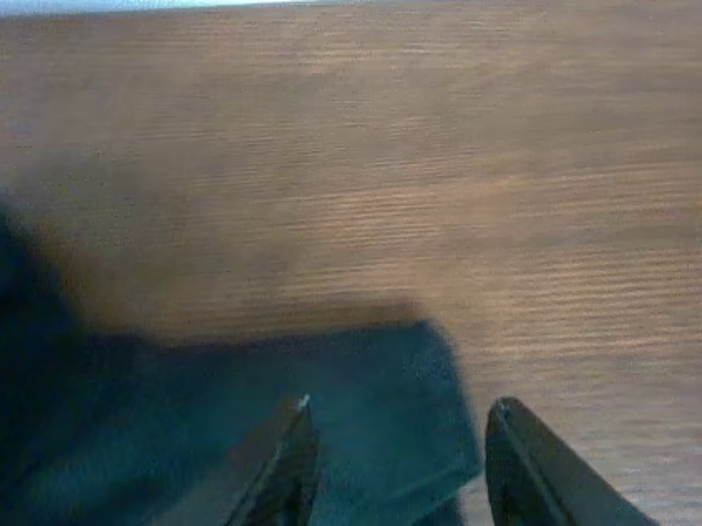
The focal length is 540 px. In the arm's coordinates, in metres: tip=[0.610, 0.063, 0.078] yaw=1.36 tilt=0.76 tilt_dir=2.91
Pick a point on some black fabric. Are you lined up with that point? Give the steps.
Black fabric: at (50, 423)
Going straight down, the gripper lands at: (393, 417)
Error right in the image: about -0.105 m
Error up in the image: about -0.003 m
Image right, in the arm's axes = (cos(yaw), sin(yaw)) = (cos(1.36), sin(1.36)) = (0.209, 0.978)
Image up, in the arm's axes = (-sin(yaw), cos(yaw)) = (-0.978, 0.209)
Move = error right * image right + error up * image up = -0.105 * (0.209, 0.978) + (-0.003) * (-0.978, 0.209) = (-0.019, -0.103) m
New position = tip + move = (0.610, 0.063) + (-0.019, -0.103) = (0.591, -0.040) m
Distance to move = sqrt((-0.019)^2 + (-0.103)^2) = 0.105 m
Lined up (within 0.02 m)? 0.105 >= 0.02, so no
